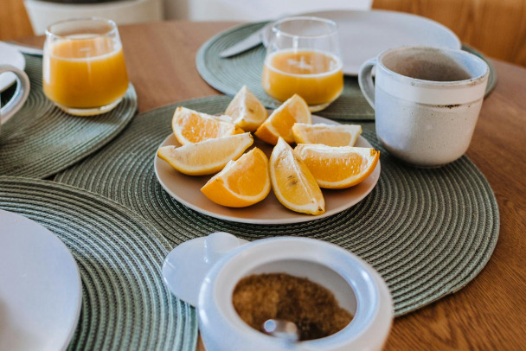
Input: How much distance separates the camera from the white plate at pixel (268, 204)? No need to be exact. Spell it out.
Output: Twenty-four inches
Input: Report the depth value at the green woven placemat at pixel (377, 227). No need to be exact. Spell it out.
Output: Twenty-three inches
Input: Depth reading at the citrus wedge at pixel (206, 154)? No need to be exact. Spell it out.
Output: Twenty-five inches
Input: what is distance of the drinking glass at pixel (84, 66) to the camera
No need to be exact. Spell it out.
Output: Twenty-nine inches
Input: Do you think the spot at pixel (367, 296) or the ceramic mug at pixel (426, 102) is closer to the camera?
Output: The spot at pixel (367, 296)
